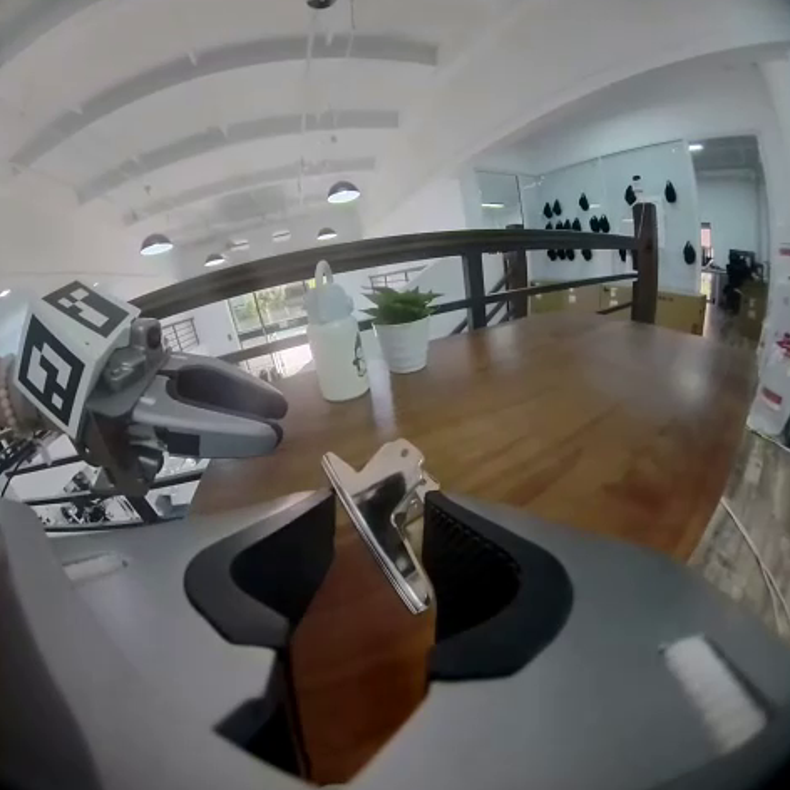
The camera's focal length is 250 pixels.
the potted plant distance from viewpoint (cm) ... 42.3
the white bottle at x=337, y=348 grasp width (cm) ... 7.3
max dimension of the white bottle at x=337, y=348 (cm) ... 21.1
